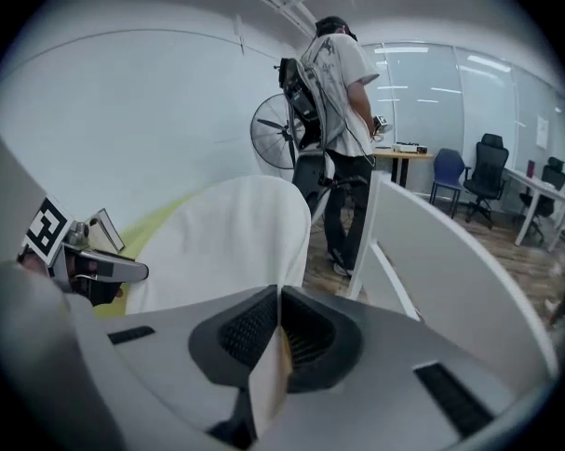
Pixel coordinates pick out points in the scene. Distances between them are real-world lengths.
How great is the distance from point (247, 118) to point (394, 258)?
1.60 metres

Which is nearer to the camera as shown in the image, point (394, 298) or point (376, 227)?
point (394, 298)

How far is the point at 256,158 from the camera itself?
4.594 ft

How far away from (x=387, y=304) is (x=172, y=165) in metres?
1.25

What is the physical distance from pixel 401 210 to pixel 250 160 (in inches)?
56.46

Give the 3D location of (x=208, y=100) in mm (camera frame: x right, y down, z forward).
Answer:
(-611, -1033, 843)

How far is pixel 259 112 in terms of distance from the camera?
3.843 ft

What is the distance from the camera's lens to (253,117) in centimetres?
118.3

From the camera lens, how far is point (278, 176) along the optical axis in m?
1.75

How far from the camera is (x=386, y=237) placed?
214 millimetres

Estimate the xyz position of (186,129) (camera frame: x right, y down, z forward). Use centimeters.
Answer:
(-71.2, -70.6, 79.1)

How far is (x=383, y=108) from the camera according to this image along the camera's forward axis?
4.787 feet

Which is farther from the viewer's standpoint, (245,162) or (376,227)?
(245,162)

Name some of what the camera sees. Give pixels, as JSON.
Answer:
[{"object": "cushion", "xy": [227, 250]}]

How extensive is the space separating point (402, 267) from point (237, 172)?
1.36 meters

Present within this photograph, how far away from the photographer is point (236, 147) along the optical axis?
1.18 meters

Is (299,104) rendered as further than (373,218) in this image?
Yes

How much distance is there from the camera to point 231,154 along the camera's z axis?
115.3cm
